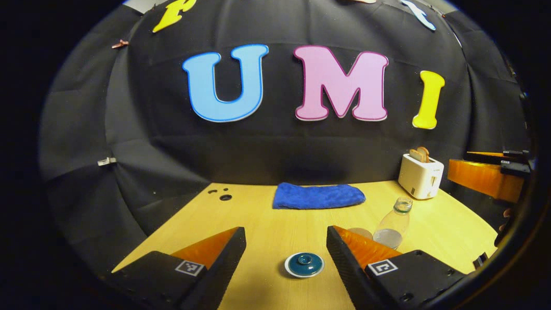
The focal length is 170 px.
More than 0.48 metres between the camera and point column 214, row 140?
yes
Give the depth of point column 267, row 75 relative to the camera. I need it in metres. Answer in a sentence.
The range from the camera to point column 267, row 75 is 0.509 metres.
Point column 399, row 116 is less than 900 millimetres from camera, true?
yes
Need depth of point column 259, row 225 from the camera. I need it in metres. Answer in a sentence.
Relative to the camera, point column 259, row 225 sits at a depth of 0.481 metres.
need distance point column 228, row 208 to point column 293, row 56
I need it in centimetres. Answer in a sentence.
The estimated distance from point column 293, row 56 to point column 228, row 208 is 66.4 centimetres.
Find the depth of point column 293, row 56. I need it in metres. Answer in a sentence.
Point column 293, row 56 lies at roughly 0.474 metres from the camera.
